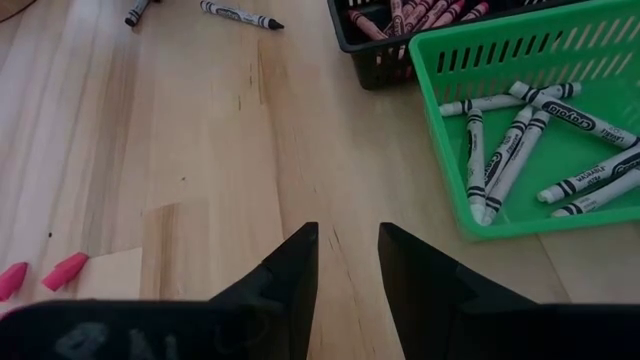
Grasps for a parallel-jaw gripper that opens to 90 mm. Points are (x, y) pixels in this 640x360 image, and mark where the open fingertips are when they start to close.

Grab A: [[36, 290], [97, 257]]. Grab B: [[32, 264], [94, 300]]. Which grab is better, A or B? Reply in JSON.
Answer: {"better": "B", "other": "slips"}

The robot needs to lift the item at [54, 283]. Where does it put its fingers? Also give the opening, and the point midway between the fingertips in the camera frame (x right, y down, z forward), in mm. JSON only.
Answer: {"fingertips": [[55, 252], [80, 297]], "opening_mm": 41, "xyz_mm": [-162, 58, 204]}

